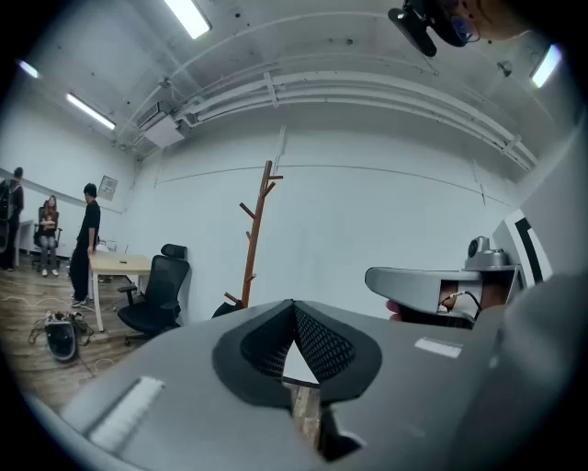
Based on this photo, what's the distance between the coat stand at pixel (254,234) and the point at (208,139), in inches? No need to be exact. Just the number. 90
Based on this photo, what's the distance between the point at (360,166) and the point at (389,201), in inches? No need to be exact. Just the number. 17
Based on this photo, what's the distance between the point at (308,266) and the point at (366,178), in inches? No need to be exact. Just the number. 38
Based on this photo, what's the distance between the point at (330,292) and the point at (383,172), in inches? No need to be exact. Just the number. 48
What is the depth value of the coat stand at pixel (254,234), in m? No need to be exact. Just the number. 0.60
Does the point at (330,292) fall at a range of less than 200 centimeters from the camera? yes
